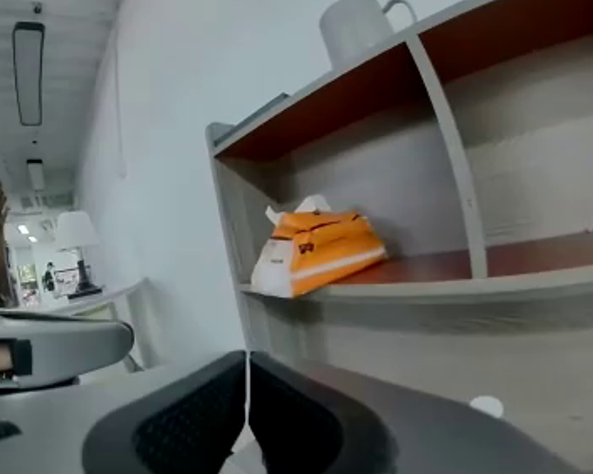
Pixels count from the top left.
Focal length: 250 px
[request] How far off is the surface at (x=150, y=337) from whoever took this picture in millimetres?
[reply] The surface at (x=150, y=337) sits about 1176 mm away.
[request] which is nearer, the surface at (x=360, y=170) or the surface at (x=479, y=163)
[reply] The closer one is the surface at (x=479, y=163).
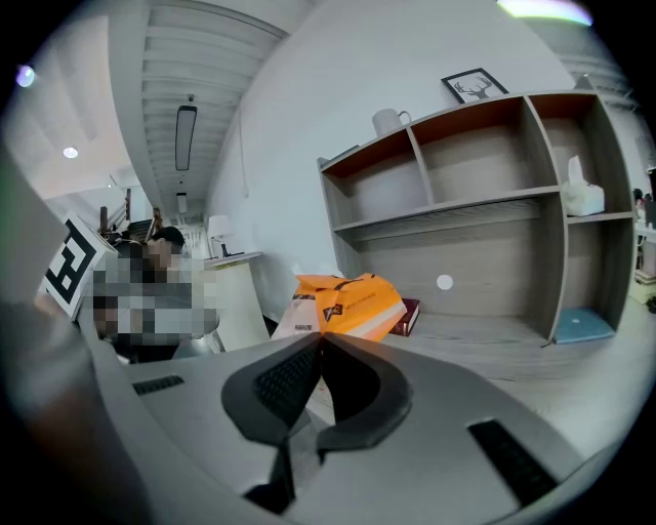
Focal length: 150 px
[request] How far off is the surface at (x=249, y=162) from whoever took this picture in millimetres?
[reply] The surface at (x=249, y=162) sits about 1157 mm away.
[request] which is nearer, the surface at (x=327, y=146) or the surface at (x=416, y=281)
[reply] The closer one is the surface at (x=416, y=281).
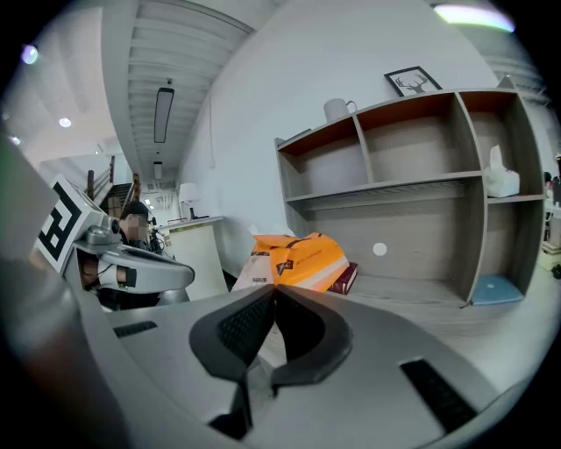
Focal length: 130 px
[request] How far off is the surface at (x=294, y=176) from whoever took this picture in millimetres?
[reply] The surface at (x=294, y=176) sits about 564 mm away.
[request] which is nearer, the surface at (x=266, y=192) or the surface at (x=188, y=133)
[reply] The closer one is the surface at (x=266, y=192).
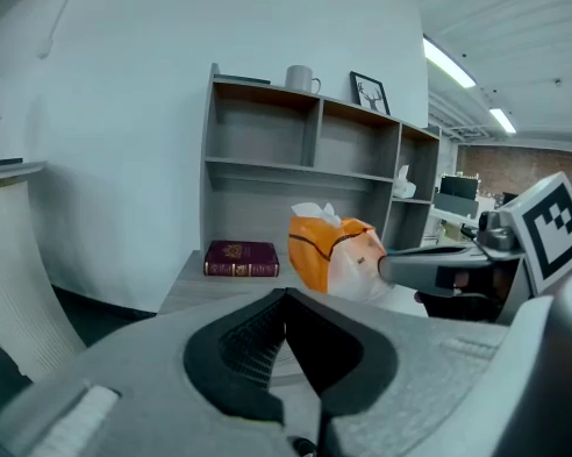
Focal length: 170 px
[request] How far off is the surface at (x=395, y=306) from whoever took this picture in millimetres?
[reply] The surface at (x=395, y=306) sits about 439 mm away.
[request] which is nearer, the surface at (x=149, y=128) or the surface at (x=364, y=141)
[reply] The closer one is the surface at (x=149, y=128).
